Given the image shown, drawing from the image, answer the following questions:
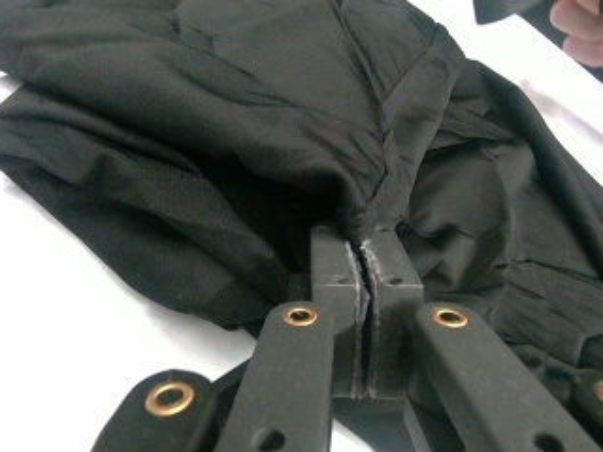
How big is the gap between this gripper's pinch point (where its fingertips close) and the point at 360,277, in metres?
0.028

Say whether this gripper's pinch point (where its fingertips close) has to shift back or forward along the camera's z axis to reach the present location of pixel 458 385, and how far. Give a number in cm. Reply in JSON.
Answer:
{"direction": "back", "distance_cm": 5.5}

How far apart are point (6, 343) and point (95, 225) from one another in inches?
1.59

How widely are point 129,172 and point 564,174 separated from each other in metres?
0.209

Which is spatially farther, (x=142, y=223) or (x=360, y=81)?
(x=360, y=81)

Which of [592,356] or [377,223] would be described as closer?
[377,223]

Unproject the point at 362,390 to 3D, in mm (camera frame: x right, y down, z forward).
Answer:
(13, 34, 85)

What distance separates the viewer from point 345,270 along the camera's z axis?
8.4cm

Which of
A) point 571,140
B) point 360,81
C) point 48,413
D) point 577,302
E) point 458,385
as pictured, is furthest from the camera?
point 571,140

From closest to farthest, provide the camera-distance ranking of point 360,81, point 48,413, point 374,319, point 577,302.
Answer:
point 374,319 → point 48,413 → point 360,81 → point 577,302

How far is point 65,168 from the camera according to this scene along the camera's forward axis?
0.090 metres

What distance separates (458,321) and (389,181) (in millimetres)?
49

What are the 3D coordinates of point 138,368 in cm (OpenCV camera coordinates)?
(-4.4, 3.9, 11.2)

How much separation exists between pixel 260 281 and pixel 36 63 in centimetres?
7.3

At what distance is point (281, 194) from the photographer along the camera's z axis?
11.0cm

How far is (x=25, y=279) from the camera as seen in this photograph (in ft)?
0.366

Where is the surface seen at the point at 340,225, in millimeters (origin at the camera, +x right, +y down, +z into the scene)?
(10, 0, 105)

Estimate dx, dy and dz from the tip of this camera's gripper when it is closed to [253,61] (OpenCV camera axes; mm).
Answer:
(-28, -59, 14)

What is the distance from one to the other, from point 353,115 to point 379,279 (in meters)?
0.062

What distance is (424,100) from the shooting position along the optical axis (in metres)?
0.164

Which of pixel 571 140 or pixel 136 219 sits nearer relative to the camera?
pixel 136 219

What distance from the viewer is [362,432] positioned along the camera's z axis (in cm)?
9.5

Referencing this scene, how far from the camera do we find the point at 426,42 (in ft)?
0.580

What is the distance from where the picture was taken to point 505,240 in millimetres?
162

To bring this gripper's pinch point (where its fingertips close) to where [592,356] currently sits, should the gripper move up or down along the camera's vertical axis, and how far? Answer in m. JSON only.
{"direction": "down", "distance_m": 0.046}

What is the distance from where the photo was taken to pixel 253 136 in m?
0.095
